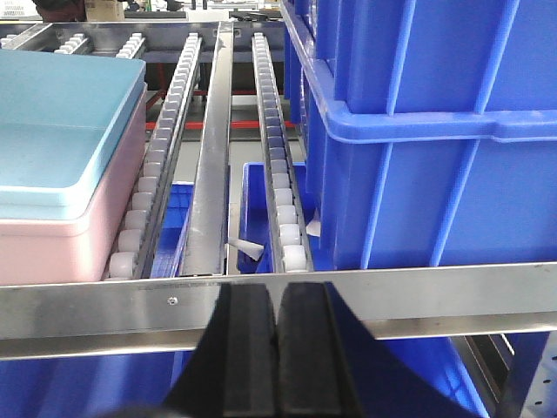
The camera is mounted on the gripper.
what's the real distance the spot at pixel (339, 320) to the spot at pixel (36, 268)
No need to be exact. Answer: The Euclidean distance from the spot at pixel (339, 320) to the spot at pixel (36, 268) measures 36 cm.
what's the real distance the spot at pixel (133, 55) to the spot at pixel (547, 180)
No need to be exact. Answer: The Euclidean distance from the spot at pixel (133, 55) to the spot at pixel (547, 180) measures 91 cm.
what's the real distance the spot at pixel (431, 85) to the spot at pixel (305, 322)
No need to be exact. Answer: The Euclidean distance from the spot at pixel (431, 85) to the spot at pixel (305, 322) measures 27 cm.
Depth check: which is nearer the camera, the spot at pixel (545, 130) or the spot at pixel (305, 322)? Answer: From the camera's viewpoint, the closer of the spot at pixel (545, 130) and the spot at pixel (305, 322) is the spot at pixel (305, 322).
What's the z-distance of the spot at pixel (339, 320) from the camera? No need to be exact. Answer: Measured from the camera, the spot at pixel (339, 320) is 10 cm away.
Hey, which is nearer the camera, the spot at pixel (431, 85) or the spot at pixel (133, 55)? Answer: Between the spot at pixel (431, 85) and the spot at pixel (133, 55), the one more in the foreground is the spot at pixel (431, 85).
